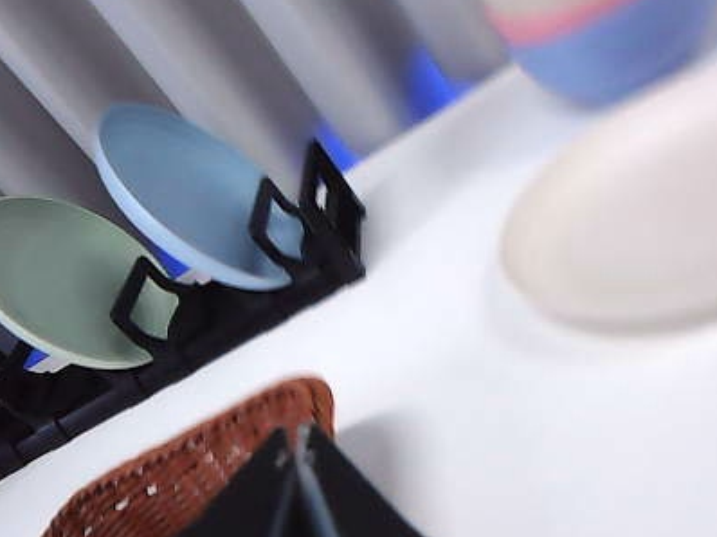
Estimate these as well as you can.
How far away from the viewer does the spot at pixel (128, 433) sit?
0.649 metres
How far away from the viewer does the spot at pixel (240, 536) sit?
0.090 metres
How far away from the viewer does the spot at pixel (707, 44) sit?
0.595 metres
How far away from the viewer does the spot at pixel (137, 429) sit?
0.644 metres
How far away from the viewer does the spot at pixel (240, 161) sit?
0.713 metres
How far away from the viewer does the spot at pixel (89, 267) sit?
0.708 metres
